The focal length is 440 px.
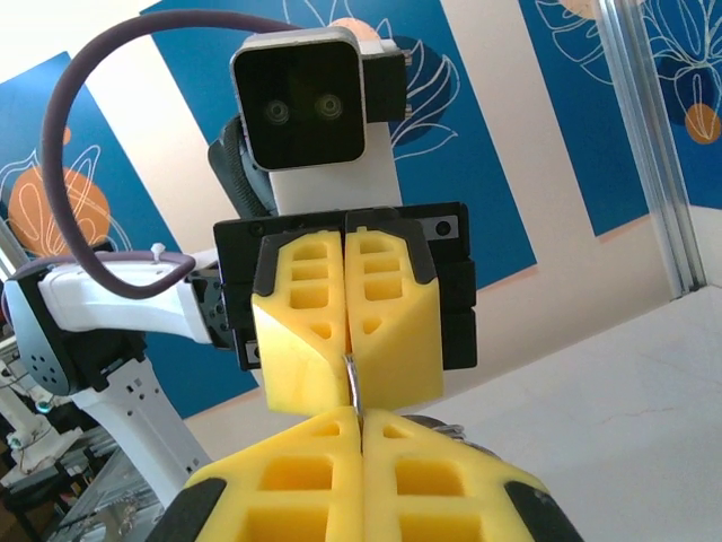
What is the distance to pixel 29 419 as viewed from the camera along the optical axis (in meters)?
1.181

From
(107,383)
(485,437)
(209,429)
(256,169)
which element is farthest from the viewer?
(209,429)

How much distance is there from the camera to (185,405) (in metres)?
0.803

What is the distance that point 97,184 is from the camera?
70.1 cm

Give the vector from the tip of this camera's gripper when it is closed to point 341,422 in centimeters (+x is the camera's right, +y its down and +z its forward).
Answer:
(-0.5, -0.5, -1.1)

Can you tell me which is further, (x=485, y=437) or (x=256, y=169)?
(x=485, y=437)

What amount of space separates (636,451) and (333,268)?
1.757 ft

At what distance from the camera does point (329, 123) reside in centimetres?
15.4

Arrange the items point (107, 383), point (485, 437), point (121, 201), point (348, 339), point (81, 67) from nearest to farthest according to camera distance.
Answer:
point (348, 339), point (81, 67), point (107, 383), point (485, 437), point (121, 201)

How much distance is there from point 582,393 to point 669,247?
0.336 metres

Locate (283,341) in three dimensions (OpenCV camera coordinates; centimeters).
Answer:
(-1.8, 1.7, 10.9)

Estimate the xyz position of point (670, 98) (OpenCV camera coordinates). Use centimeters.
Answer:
(46.7, -25.8, 65.7)

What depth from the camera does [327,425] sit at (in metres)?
0.082

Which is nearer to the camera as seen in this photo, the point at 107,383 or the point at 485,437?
the point at 107,383

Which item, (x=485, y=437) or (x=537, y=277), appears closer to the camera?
(x=485, y=437)

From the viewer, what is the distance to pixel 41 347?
38.3 centimetres

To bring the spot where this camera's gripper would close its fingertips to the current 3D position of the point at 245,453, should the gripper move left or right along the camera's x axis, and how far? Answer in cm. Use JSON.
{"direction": "left", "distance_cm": 2.0}

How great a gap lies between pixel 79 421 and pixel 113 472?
283mm

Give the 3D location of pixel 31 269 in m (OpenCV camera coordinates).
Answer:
(-0.281, -0.001, 0.376)

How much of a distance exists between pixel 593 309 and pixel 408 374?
2.603 ft

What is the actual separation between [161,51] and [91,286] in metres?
0.460

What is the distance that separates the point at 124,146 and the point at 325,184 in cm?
64.3

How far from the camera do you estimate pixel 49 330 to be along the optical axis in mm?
375

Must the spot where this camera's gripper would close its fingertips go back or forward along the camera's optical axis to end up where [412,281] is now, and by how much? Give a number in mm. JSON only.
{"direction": "forward", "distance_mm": 27}

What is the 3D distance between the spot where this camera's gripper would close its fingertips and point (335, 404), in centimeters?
1.0

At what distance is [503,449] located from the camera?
58.7 centimetres

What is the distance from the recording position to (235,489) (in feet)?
0.200
